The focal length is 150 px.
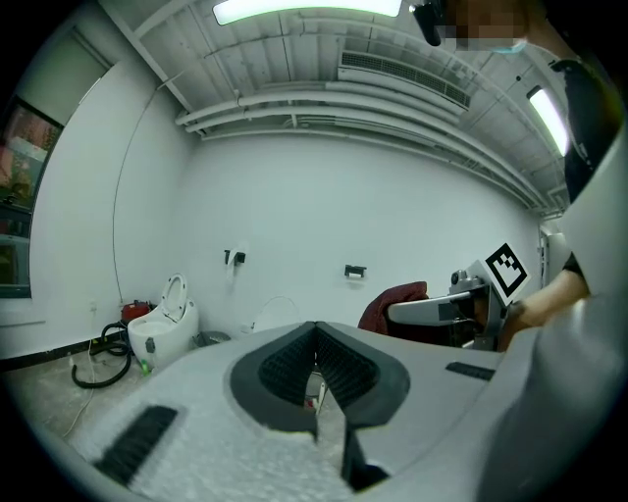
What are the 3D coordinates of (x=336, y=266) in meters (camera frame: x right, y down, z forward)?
(0.199, 0.151, 1.322)

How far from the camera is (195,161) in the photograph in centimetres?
151.1

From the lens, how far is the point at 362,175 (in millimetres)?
1389

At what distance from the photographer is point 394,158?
1.40 meters

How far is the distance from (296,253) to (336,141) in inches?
51.73

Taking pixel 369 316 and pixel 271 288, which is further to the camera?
pixel 271 288

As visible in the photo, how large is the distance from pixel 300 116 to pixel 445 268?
2.25 m

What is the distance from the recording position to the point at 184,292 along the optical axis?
3.309 ft

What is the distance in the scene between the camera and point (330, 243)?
134.1 cm

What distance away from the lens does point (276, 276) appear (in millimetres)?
1337

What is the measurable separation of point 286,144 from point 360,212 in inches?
44.56

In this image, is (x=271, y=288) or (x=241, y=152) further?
(x=241, y=152)

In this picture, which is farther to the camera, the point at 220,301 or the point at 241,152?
the point at 241,152

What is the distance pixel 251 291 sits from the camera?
4.378 feet

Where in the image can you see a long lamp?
(305, 9)

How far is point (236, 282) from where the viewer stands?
53.06 inches

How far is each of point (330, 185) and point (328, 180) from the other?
59 millimetres

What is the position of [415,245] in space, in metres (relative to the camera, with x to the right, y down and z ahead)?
(1.006, -0.038, 1.306)
